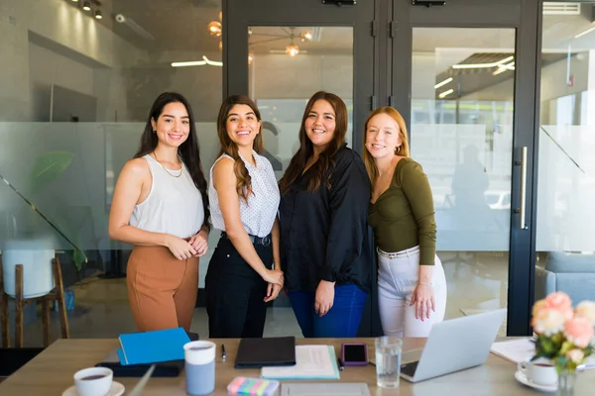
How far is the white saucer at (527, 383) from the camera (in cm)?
138.0
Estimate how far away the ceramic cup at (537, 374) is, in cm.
137.4
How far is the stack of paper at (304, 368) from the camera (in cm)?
148.4
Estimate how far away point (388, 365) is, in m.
1.397
